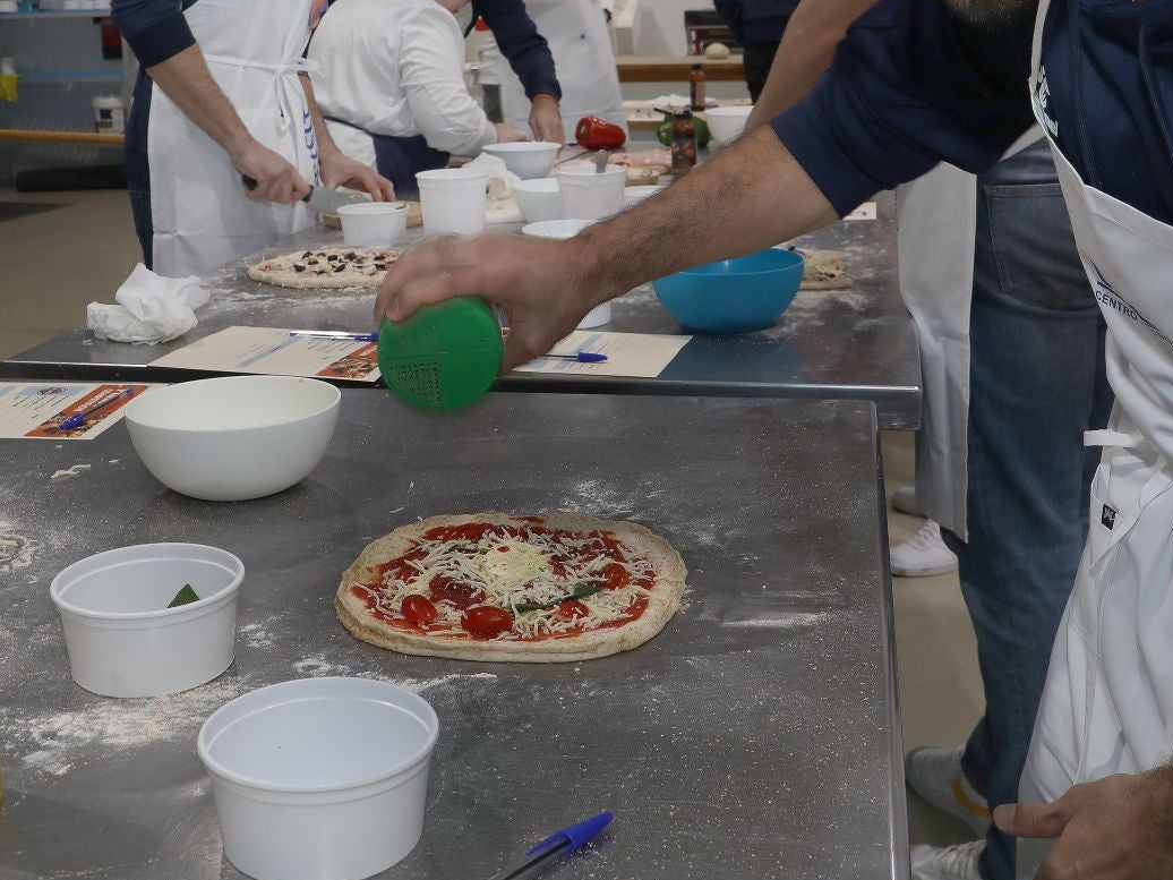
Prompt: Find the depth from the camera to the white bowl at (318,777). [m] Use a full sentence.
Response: From the lens, the white bowl at (318,777) is about 1.09 m away.

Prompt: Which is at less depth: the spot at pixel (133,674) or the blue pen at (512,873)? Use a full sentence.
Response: Checking the spot at pixel (133,674) against the blue pen at (512,873), the one with less depth is the blue pen at (512,873).

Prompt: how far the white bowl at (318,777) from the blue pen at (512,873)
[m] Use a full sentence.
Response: Measured in 3D, the distance from the white bowl at (318,777) to the blue pen at (512,873) is 0.14 m.

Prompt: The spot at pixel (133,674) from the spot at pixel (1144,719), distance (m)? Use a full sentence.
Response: The distance of the spot at pixel (133,674) from the spot at pixel (1144,719) is about 0.70 m.

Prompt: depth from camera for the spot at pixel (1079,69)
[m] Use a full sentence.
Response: The spot at pixel (1079,69) appears at a camera distance of 1.24 m.

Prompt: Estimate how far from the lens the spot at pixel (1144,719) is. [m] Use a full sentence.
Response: From where the picture was taken, the spot at pixel (1144,719) is about 1.31 m away.

